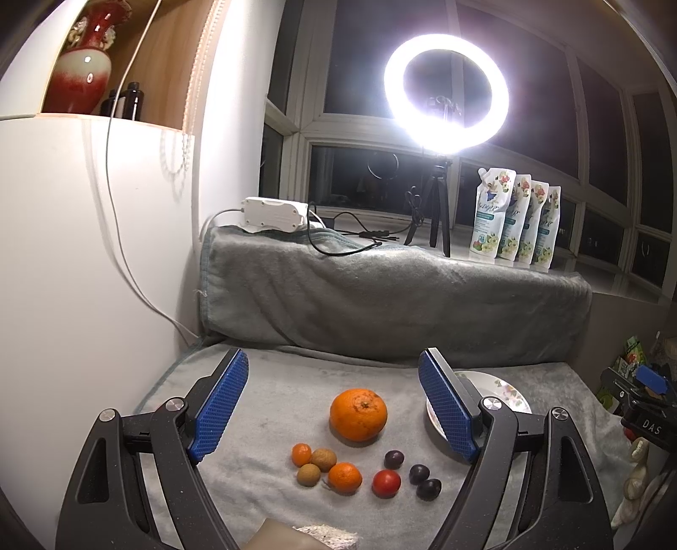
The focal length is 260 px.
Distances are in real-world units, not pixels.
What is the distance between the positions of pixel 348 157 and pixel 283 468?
1.163m

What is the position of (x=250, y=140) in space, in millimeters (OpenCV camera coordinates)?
(-210, -356, 565)

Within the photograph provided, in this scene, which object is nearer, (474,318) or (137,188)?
(137,188)

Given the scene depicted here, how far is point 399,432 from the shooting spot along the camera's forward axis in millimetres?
302

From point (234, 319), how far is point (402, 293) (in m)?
0.288

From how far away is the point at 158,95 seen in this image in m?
0.312

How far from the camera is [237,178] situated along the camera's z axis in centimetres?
54.5

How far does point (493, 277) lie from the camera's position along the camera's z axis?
39.0cm

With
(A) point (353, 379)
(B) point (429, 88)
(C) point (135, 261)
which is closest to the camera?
(C) point (135, 261)

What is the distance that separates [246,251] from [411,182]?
0.943m

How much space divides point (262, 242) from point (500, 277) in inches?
16.57

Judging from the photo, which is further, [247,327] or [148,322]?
[247,327]

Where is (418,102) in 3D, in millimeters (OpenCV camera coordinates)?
(175, -369, 423)

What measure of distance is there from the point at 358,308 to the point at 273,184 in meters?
0.825

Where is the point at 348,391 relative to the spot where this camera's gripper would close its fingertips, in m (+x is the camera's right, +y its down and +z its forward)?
(0.020, 0.106, 0.182)

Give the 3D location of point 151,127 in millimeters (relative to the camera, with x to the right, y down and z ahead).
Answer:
(-255, -217, 250)

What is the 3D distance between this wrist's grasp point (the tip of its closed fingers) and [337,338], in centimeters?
32.5

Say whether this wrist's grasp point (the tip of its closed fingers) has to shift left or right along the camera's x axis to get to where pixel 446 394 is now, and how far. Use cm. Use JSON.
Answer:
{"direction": "right", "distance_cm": 4.3}

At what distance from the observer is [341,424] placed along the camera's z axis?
0.279 meters

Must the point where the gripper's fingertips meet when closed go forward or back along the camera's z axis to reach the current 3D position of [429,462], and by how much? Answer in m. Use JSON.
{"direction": "forward", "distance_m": 0.119}

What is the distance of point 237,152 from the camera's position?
51.5 cm

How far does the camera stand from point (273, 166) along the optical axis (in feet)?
3.292

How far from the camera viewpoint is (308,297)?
0.422 metres

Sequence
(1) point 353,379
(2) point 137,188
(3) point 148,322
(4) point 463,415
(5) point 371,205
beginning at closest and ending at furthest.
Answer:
(4) point 463,415 < (2) point 137,188 < (3) point 148,322 < (1) point 353,379 < (5) point 371,205

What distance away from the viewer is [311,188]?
45.61 inches

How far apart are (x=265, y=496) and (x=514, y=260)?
71.0 centimetres

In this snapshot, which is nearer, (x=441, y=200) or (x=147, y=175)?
(x=147, y=175)
